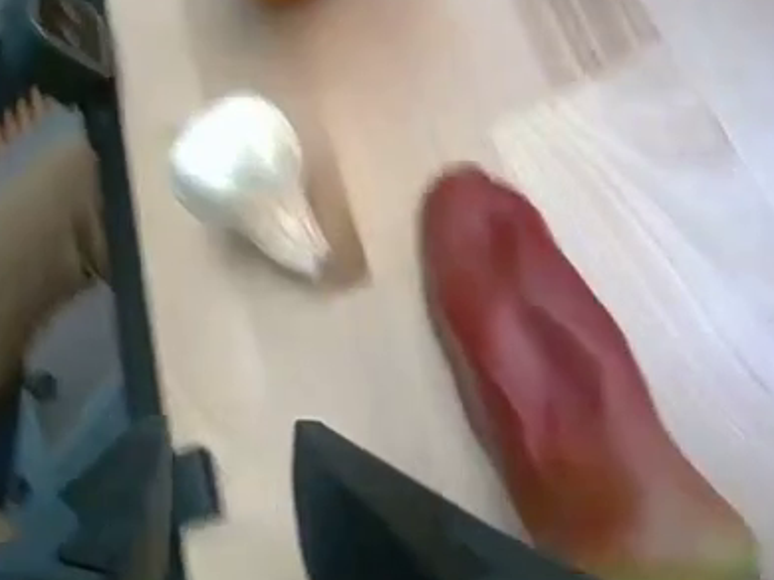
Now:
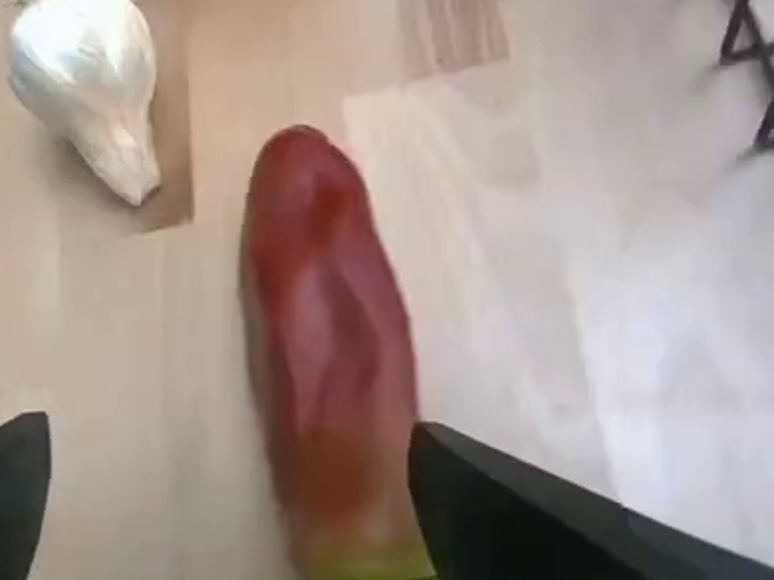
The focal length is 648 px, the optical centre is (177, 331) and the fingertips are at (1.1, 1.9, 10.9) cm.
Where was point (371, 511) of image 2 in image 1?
[638, 528]
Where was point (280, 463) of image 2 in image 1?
[521, 497]
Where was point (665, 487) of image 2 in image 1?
out of view
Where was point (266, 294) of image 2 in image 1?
[465, 338]
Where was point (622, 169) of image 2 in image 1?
out of view
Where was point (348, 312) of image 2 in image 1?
[555, 340]
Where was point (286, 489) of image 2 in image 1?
[532, 520]
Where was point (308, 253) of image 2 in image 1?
[497, 290]
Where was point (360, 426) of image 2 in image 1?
[601, 449]
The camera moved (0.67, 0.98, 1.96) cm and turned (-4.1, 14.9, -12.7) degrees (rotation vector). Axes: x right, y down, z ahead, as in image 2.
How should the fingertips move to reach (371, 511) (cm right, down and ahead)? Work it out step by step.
Same point in image 1: (638, 528)
Lens distortion: small, but the point shifts too little to triangulate reliably
Estimated depth ≈ 13.6 cm
Right of the camera = (x − centre x) × depth / focal length = (371 − 177) × 13.6 / 648 = 4.1 cm
Down from the camera = (y − centre y) × depth / focal length = (511 − 331) × 13.6 / 648 = 3.8 cm
From the fingertips = (right, down, depth) − fingertips = (4.1, 3.8, 13.6) − (1.1, 1.9, 10.9) = (3.0, 1.9, 2.7) cm
Between the fingers? no
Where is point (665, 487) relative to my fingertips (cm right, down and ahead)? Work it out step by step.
Same point in image 1: out of view, so can't triangulate
Estimated depth ≈ 14.0 cm
Right of the camera ≈ 10.7 cm
Down from the camera ≈ 3.4 cm
From the fingertips = (right, down, depth) − fingertips = (10.7, 3.4, 14.0) − (1.1, 1.9, 10.9) = (9.6, 1.5, 3.1) cm
Between the fingers? no
